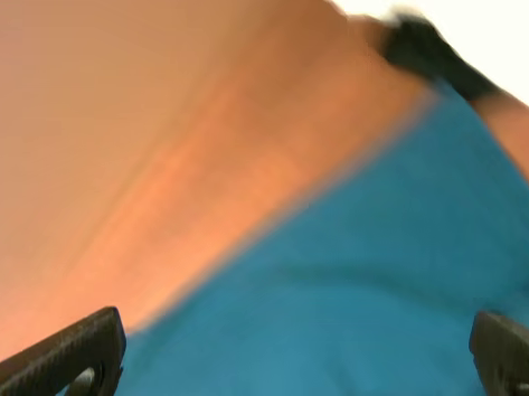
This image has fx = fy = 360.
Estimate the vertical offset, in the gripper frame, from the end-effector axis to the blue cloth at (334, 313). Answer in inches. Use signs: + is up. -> -6.2
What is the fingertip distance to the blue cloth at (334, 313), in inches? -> 9.4
